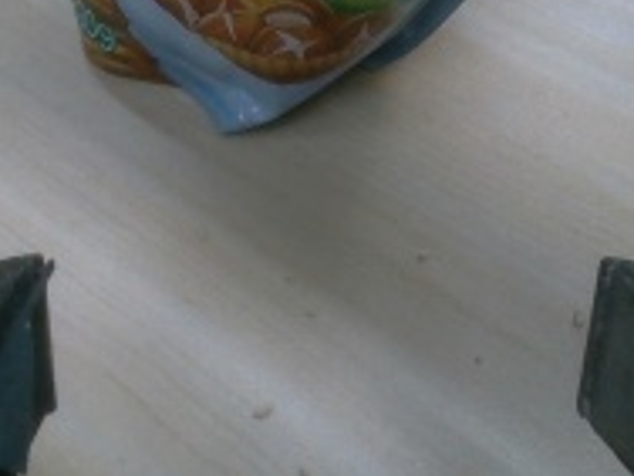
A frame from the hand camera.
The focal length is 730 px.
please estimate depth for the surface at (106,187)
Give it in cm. 15.1 centimetres.
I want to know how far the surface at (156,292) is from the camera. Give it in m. That's 0.140 metres.
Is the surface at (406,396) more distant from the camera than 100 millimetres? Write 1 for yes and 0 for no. 1
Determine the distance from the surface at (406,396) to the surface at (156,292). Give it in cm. Straight line: 5.1 centimetres.
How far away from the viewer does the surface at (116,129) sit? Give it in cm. 15.9 centimetres or so.
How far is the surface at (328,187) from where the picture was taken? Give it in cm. It's about 15.6 centimetres away.
